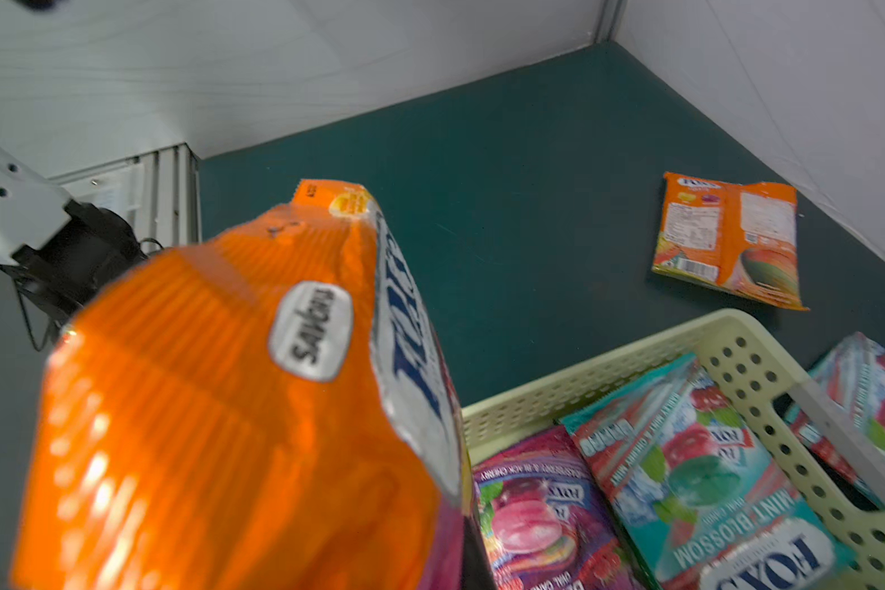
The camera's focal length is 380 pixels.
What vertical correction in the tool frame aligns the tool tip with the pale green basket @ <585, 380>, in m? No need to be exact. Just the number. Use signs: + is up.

-0.08

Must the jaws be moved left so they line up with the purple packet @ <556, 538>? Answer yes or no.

no

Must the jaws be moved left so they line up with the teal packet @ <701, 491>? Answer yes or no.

no

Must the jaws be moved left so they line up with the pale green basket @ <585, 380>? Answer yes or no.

no

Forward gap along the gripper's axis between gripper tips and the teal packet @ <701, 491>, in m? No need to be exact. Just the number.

0.13

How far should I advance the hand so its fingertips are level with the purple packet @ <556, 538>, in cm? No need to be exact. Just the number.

11

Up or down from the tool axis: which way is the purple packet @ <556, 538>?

down

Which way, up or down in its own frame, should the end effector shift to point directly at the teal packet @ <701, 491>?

down

